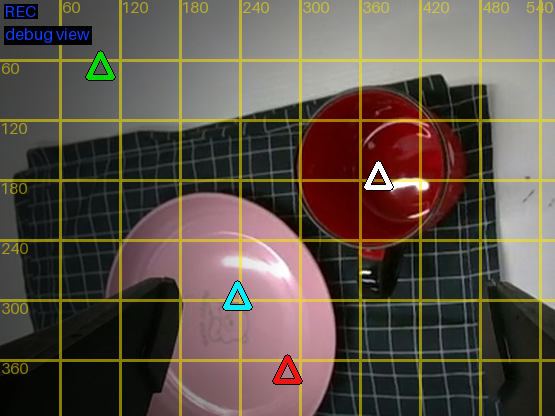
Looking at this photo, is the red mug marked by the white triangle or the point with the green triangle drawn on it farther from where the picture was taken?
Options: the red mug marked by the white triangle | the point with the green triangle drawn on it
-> the point with the green triangle drawn on it
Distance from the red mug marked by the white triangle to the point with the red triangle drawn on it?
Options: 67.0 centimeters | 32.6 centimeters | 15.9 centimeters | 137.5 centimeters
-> 15.9 centimeters
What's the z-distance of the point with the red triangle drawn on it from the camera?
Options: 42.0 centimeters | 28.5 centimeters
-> 42.0 centimeters
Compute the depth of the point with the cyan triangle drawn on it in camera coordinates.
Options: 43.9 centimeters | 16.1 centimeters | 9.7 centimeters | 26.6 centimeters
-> 43.9 centimeters
